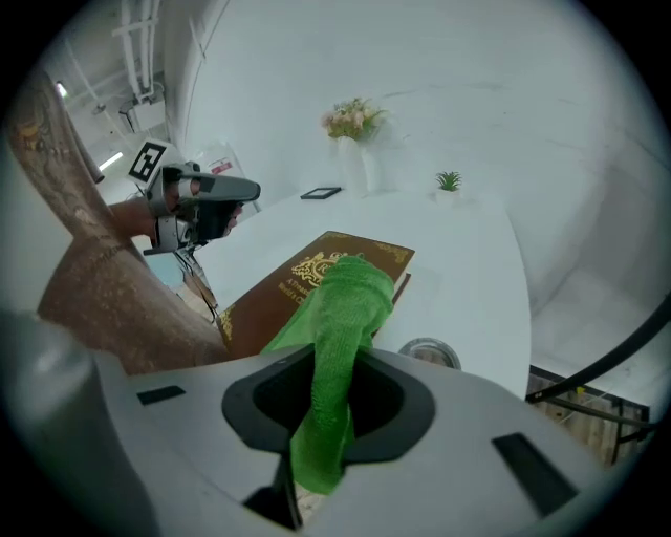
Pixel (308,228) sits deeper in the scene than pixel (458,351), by 12 in.
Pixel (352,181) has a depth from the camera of 19 in.
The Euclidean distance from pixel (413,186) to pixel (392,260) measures 17 in.
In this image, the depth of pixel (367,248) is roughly 8 in.
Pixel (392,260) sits 7 in from the camera.
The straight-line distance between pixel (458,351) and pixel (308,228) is 16 in.
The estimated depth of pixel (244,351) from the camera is 5 in.
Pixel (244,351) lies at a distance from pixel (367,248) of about 8 in.
